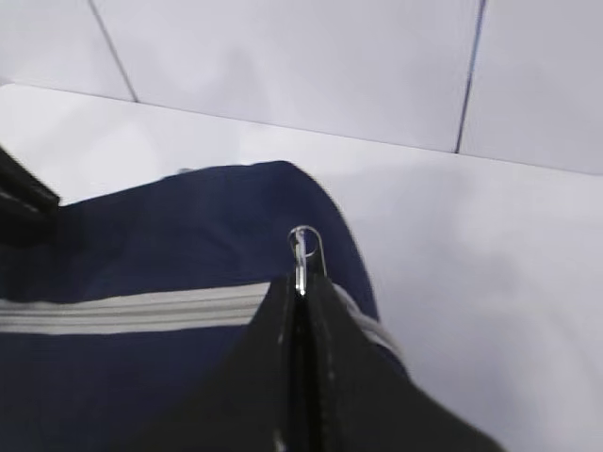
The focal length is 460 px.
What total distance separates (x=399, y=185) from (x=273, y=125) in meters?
0.167

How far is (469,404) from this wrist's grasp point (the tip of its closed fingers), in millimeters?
242

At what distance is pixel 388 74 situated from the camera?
1.348 ft

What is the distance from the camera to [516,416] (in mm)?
300

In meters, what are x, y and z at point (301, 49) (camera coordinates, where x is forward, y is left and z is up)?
(0.426, 0.002, 0.147)

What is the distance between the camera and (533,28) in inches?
13.06

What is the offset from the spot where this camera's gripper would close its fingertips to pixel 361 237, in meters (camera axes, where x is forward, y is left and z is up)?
(0.287, -0.052, 0.000)

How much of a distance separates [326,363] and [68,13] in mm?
561

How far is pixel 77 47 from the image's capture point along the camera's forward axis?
54.9 centimetres

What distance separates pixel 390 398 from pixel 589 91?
36.8 cm

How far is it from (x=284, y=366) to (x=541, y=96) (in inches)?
14.47

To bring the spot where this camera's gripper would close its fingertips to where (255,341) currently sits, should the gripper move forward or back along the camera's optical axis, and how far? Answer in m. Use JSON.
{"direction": "back", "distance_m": 0.035}

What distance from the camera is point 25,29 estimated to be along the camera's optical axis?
1.841ft

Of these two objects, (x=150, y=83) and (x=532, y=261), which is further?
(x=150, y=83)

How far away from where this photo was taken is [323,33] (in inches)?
15.87

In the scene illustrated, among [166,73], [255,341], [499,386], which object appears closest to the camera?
[255,341]

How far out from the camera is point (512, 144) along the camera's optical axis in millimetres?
417

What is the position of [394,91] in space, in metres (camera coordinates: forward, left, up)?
(0.422, -0.082, 0.107)

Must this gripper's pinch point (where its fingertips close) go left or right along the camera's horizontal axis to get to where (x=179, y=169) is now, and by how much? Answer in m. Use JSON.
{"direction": "left", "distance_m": 0.133}

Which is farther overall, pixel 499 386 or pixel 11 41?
pixel 11 41

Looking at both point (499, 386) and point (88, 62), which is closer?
point (499, 386)

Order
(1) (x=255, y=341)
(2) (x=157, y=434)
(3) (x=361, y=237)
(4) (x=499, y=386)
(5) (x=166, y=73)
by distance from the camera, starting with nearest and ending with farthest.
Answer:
(2) (x=157, y=434) → (1) (x=255, y=341) → (4) (x=499, y=386) → (3) (x=361, y=237) → (5) (x=166, y=73)

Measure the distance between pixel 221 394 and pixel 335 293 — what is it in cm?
4.2

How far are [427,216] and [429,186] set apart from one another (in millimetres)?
34

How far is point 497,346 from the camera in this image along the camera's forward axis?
33.1cm

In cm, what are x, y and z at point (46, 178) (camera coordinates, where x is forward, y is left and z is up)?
(52.5, 28.9, 3.4)

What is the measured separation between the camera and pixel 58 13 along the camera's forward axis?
0.518 metres
